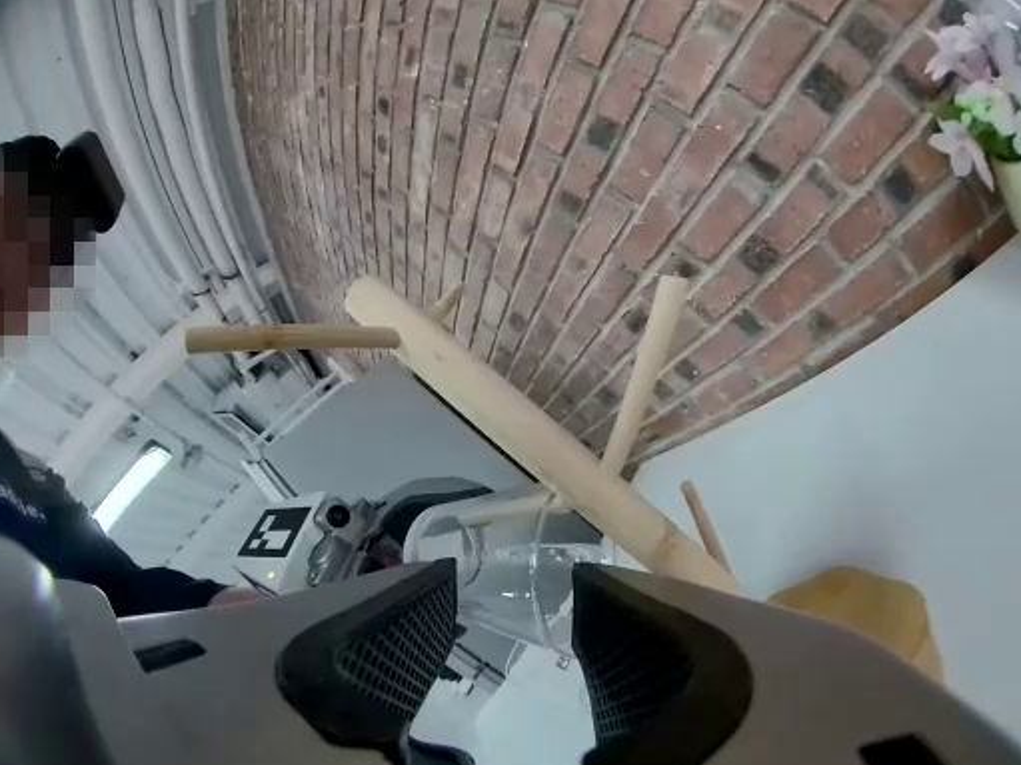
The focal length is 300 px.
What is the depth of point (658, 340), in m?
0.08
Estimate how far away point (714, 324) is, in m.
0.36
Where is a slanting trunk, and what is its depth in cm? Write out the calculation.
Location: (532, 428)
Edge pixels: (522, 465), (556, 423)
Size in pixels = √((556 - 522)² + (465 - 423)²) = 54 px
Real size ≈ 1.9 cm
Depth = focal length · real size / size in pixels = 300 · 1.9 / 54 = 10.6 cm
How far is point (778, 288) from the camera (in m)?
0.28
